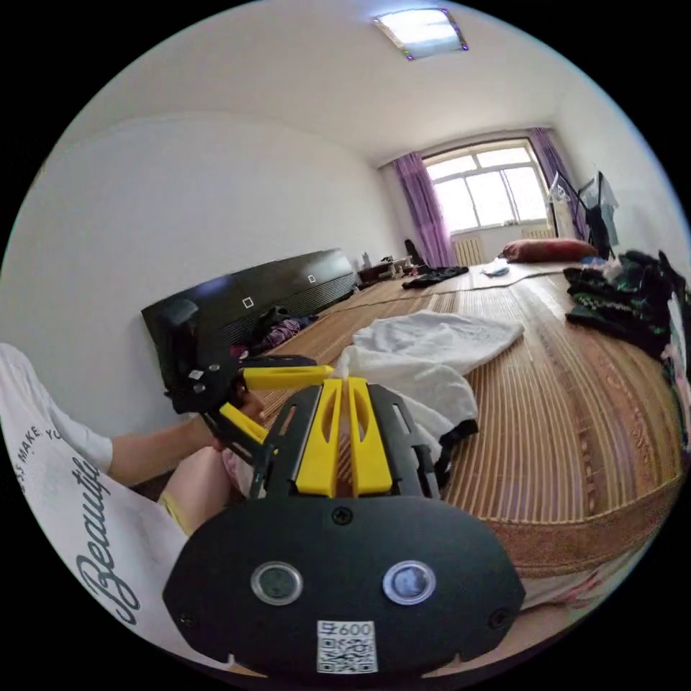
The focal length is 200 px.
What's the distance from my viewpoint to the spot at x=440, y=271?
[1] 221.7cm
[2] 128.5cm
1
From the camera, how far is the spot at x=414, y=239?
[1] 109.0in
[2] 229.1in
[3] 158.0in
2
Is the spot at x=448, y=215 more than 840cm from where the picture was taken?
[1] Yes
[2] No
2
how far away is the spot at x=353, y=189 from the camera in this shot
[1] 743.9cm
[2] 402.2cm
2
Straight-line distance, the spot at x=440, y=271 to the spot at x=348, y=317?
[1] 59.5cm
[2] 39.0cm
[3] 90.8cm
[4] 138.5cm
4
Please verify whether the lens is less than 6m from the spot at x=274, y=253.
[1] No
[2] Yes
2
